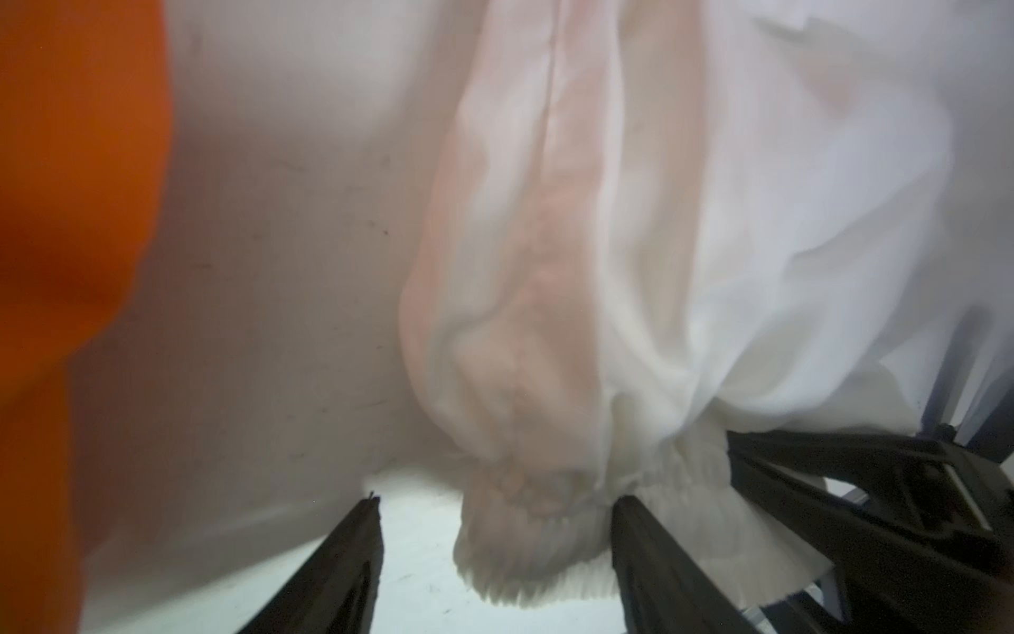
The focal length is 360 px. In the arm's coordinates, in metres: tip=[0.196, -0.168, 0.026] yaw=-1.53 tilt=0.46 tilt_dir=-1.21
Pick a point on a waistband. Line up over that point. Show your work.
Waistband: at (526, 527)
Spot straight below the gripper: (502, 513)
Error right in the picture ≈ 0.002 m
Error up in the picture ≈ 0.003 m
Picture right, in the arm's axes = (cos(yaw), sin(yaw)) = (cos(-1.53), sin(-1.53)) = (0.041, -0.999)
Picture up, in the arm's axes = (-sin(yaw), cos(yaw)) = (0.999, 0.041)
Move = error right × picture right + error up × picture up = 0.002 × (0.041, -0.999) + 0.003 × (0.999, 0.041) = (0.003, -0.002) m
Goal = tip + move = (0.196, -0.168) + (0.003, -0.002) = (0.199, -0.170) m
Distance to move = √(0.003² + (-0.002)²) = 0.004 m
Lined up before the move (within 0.02 m)? 0.004 < 0.02, so yes
